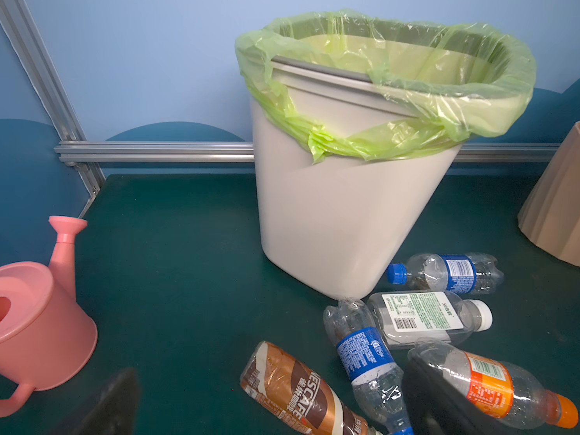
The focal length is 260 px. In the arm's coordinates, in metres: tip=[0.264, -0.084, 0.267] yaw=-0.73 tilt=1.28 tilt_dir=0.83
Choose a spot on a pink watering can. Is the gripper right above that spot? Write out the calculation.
Pink watering can: at (20, 328)
Spot straight below the gripper: below the image
Gap right in the image ~ -0.223 m
Gap up in the image ~ 0.087 m
Image right, in the arm's axes = (cos(yaw), sin(yaw)) = (cos(-0.73), sin(-0.73)) = (0.745, -0.667)
Image up, in the arm's axes = (-sin(yaw), cos(yaw)) = (0.667, 0.745)
Move = gap right * image right + gap up * image up = -0.223 * (0.745, -0.667) + 0.087 * (0.667, 0.745) = (-0.108, 0.214) m
Target = tip + move = (0.264, -0.084) + (-0.108, 0.214) = (0.156, 0.130) m
Distance to move = sqrt((-0.108)**2 + 0.214**2) = 0.240 m
Lined up (within 0.02 m)? 0.240 >= 0.02, so no
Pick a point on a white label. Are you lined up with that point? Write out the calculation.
White label: at (420, 312)
Spot straight below the gripper: below the image
Gap right in the image ~ 0.226 m
Gap up in the image ~ 0.150 m
Image right, in the arm's axes = (cos(yaw), sin(yaw)) = (cos(-0.73), sin(-0.73)) = (0.745, -0.667)
Image up, in the arm's axes = (-sin(yaw), cos(yaw)) = (0.667, 0.745)
Move = gap right * image right + gap up * image up = 0.226 * (0.745, -0.667) + 0.150 * (0.667, 0.745) = (0.268, -0.039) m
Target = tip + move = (0.264, -0.084) + (0.268, -0.039) = (0.532, -0.123) m
Distance to move = sqrt(0.268**2 + (-0.039)**2) = 0.271 m
Lined up (within 0.02 m)? 0.271 >= 0.02, so no
